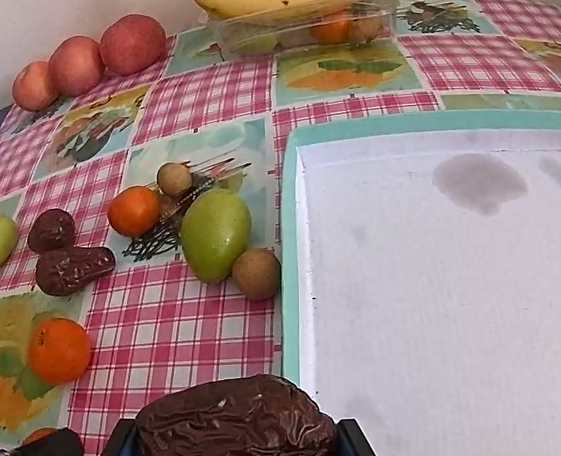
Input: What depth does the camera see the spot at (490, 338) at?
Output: Around 168 millimeters
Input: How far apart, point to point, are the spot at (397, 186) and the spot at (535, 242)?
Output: Around 87 millimeters
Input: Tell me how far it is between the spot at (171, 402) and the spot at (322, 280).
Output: Around 123 millimeters
